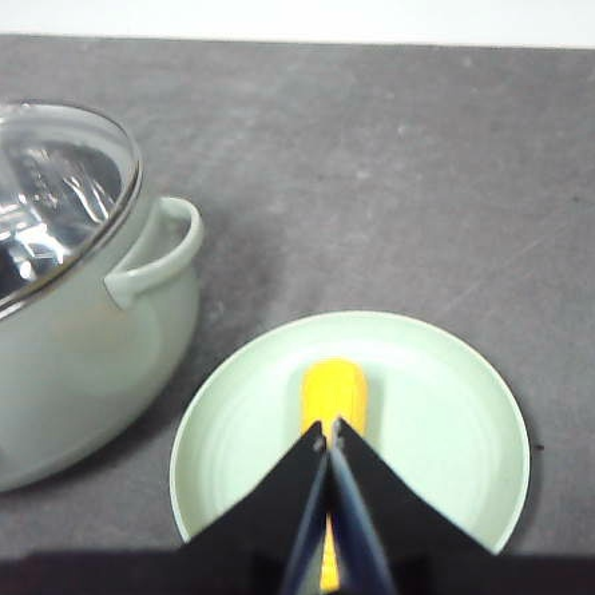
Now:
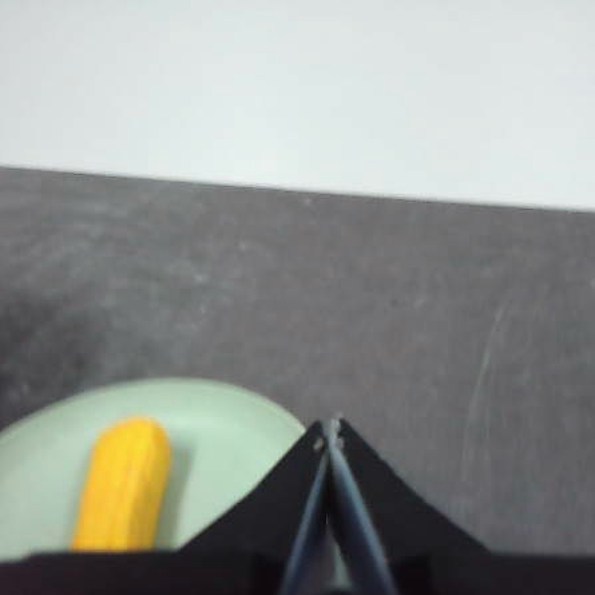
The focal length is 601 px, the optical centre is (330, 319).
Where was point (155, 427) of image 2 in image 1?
[350, 364]
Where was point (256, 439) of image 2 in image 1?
[444, 372]
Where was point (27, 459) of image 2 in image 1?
[240, 387]
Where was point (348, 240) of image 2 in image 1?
[518, 115]
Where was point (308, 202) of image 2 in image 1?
[468, 63]
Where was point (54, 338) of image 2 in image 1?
[235, 251]
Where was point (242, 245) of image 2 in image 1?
[401, 128]
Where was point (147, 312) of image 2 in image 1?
[316, 218]
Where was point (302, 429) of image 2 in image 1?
[494, 370]
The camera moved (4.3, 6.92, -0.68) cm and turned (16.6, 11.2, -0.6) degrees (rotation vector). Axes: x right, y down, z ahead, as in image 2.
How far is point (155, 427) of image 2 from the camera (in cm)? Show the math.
In image 1: (350, 364)
Lens distortion: small
Without the rotation = (350, 364) rotated by (-16.6, -11.2, 0.6) degrees = (227, 550)
Parallax in y = 550 - 427 = 123 px
Pixels from centre = 550 - 319 = 231 px
Depth = (focal length × move down - pixels from centre × move ahead) / parallax = (601 × 6.92 - 231 × (-0.68)) / 123 = (4158.92 - (-157.08)) / 123 = 4316 / 123 = 35.1 cm
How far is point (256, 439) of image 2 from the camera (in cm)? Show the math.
In image 1: (444, 372)
Lens distortion: small
Without the rotation = (444, 372) rotated by (-16.6, -11.2, 0.6) degrees = (327, 556)
Parallax in y = 556 - 439 = 117 px
Pixels from centre = 556 - 319 = 237 px
Depth = (focal length × move down - pixels from centre × move ahead) / parallax = (601 × 6.92 - 237 × (-0.68)) / 117 = (4158.92 - (-161.16)) / 117 = 4320.08 / 117 = 36.9 cm
